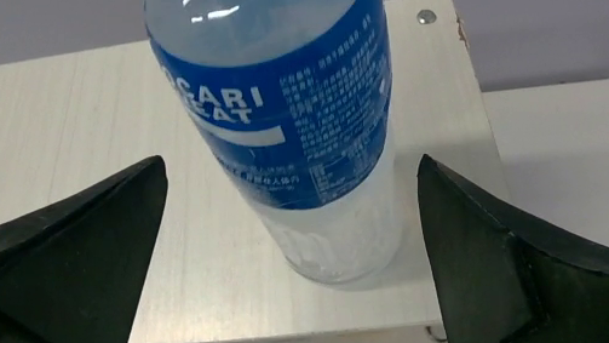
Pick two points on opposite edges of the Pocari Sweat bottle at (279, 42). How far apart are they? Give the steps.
Physical span ≈ 5.9 cm
Edges: (160, 62), (386, 25)
Apparent span = √((386 − 160)² + (62 − 25)²) = 229 px
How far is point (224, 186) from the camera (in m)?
0.26
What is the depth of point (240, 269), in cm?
24.0
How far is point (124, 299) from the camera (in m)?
0.12
